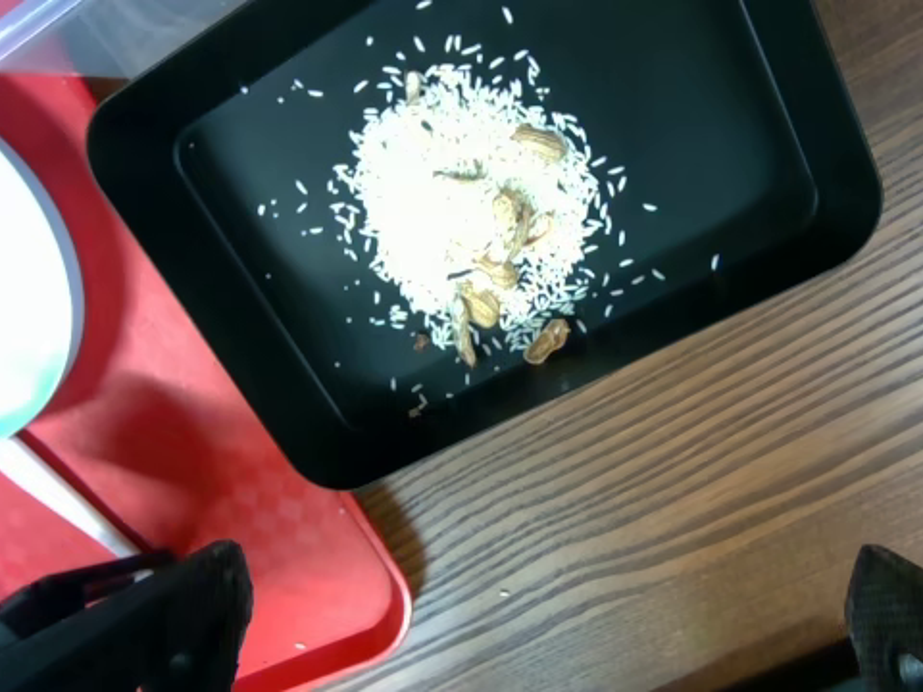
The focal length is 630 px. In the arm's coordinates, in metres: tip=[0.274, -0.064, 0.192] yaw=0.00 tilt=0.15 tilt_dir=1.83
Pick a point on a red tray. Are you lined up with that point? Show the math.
Red tray: pixel (150, 433)
Spot straight below the gripper: (567, 297)
Offset right in the picture ≈ -0.217 m
Offset up in the picture ≈ -0.077 m
Picture right, in the arm's axes = (cos(yaw), sin(yaw)) = (cos(0.00), sin(0.00)) = (1.000, 0.000)
Picture up, in the arm's axes = (-sin(yaw), cos(yaw)) = (0.000, 1.000)
Move = offset right · picture right + offset up · picture up = -0.217 · (1.000, 0.000) + (-0.077) · (0.000, 1.000) = (-0.217, -0.077) m
Target = tip + move = (0.274, -0.064) + (-0.217, -0.077) = (0.057, -0.141) m
Distance to move = √((-0.217)² + (-0.077)²) = 0.230 m
Lined up (within 0.02 m)? 0.230 ≥ 0.02, so no
